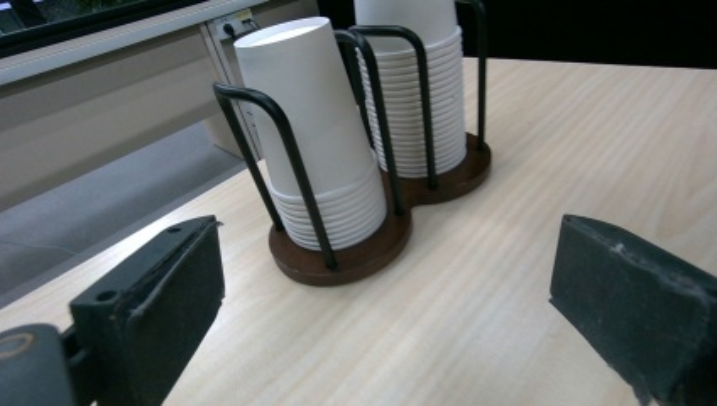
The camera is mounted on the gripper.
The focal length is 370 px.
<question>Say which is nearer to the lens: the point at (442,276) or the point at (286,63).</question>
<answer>the point at (286,63)</answer>
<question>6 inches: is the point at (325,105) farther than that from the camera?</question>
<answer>yep</answer>
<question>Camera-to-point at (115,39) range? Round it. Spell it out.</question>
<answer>forty-six inches</answer>
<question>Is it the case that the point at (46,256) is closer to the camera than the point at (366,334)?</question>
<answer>nope</answer>
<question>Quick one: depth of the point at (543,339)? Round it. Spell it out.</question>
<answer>seven inches</answer>
